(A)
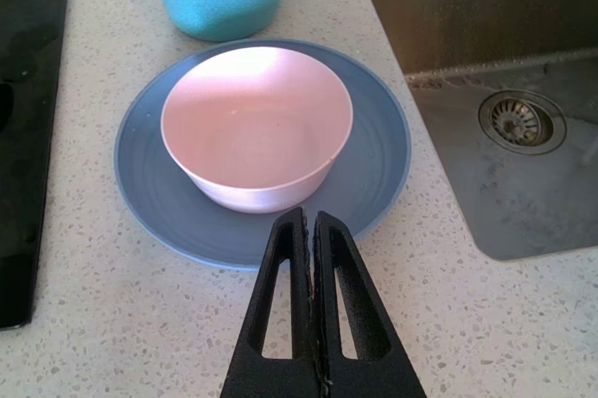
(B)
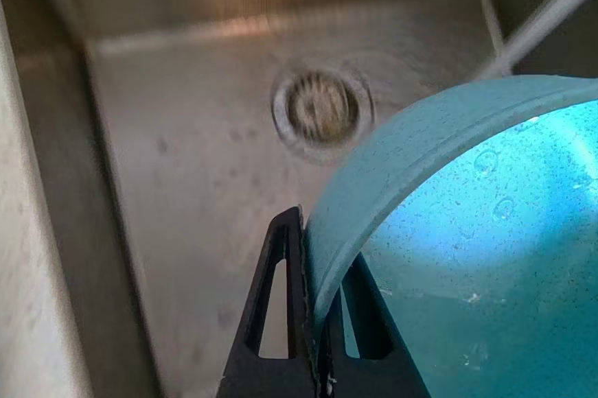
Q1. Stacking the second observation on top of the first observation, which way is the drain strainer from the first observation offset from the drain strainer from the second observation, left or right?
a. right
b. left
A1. a

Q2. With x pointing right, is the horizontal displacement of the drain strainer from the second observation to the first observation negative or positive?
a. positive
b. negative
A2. a

